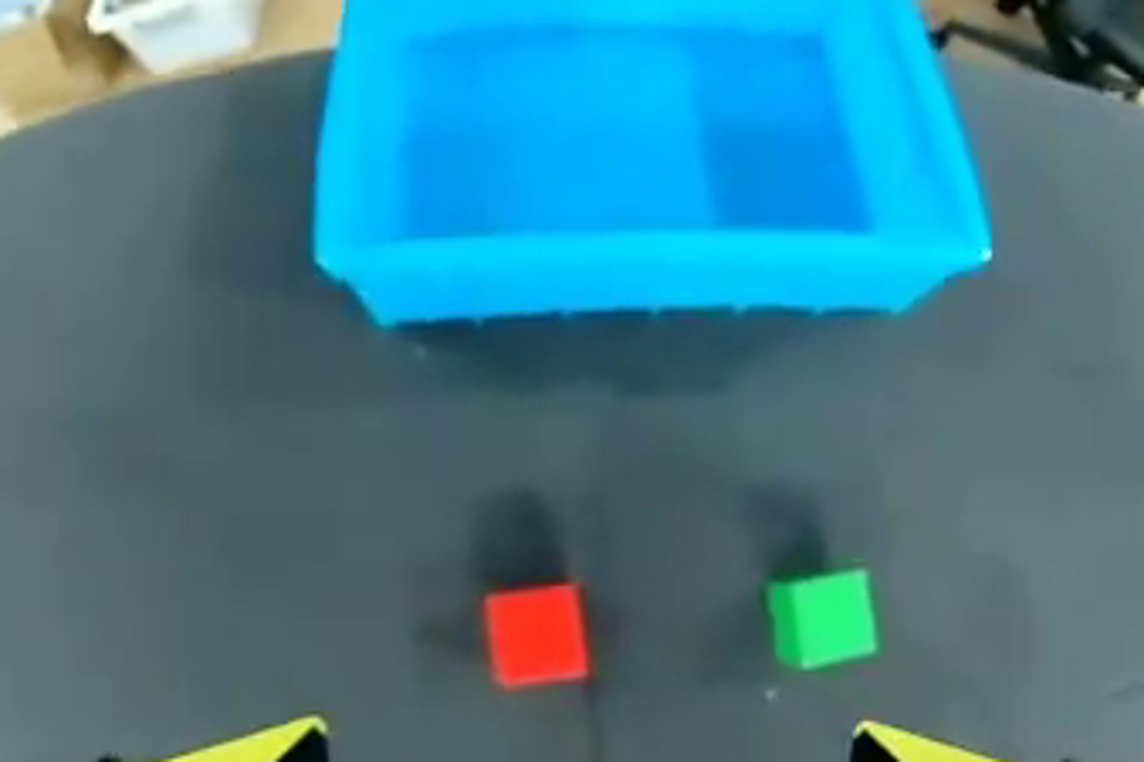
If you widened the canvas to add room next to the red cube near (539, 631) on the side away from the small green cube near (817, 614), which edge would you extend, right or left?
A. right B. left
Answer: B
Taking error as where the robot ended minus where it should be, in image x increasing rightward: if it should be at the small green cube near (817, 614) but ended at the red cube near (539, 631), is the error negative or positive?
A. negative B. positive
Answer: A
